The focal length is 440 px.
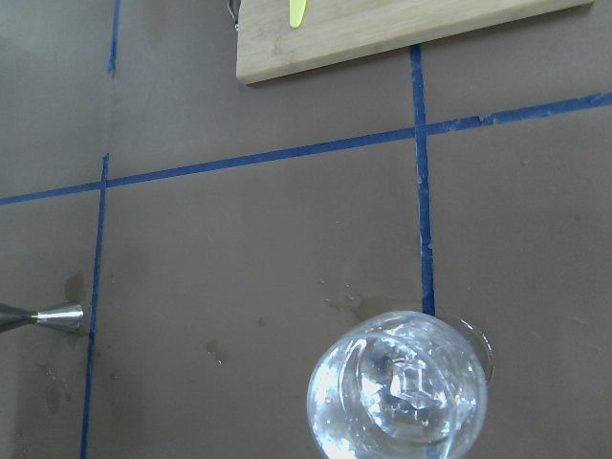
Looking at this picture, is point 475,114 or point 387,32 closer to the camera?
point 475,114

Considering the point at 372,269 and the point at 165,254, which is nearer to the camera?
the point at 372,269

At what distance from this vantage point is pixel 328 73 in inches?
17.80

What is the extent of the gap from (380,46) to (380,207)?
0.499ft

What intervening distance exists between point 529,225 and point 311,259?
0.632 ft

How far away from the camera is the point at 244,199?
1.560ft

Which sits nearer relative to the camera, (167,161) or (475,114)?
(475,114)

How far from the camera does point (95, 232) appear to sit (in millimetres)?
568

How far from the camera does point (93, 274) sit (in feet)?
1.83

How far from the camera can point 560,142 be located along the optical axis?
351 mm

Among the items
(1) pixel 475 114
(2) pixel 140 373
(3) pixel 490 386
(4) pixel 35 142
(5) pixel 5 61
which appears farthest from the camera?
(5) pixel 5 61

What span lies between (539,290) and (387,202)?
143 mm

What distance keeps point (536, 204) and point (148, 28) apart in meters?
0.52

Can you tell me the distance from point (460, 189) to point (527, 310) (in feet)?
0.36

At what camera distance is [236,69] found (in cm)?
50.6

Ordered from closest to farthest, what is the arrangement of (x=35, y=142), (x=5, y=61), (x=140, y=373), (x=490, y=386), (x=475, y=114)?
1. (x=490, y=386)
2. (x=475, y=114)
3. (x=140, y=373)
4. (x=35, y=142)
5. (x=5, y=61)

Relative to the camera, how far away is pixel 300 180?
17.65 inches

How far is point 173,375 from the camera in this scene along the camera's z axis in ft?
1.57

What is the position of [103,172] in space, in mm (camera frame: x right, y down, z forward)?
(-266, -73, 579)

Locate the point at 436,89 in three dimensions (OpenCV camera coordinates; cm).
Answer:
(11.7, -12.6, 40.2)

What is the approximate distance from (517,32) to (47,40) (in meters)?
0.67

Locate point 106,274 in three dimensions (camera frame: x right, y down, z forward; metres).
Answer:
(-0.249, 0.058, 0.548)

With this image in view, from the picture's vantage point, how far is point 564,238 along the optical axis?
1.116ft
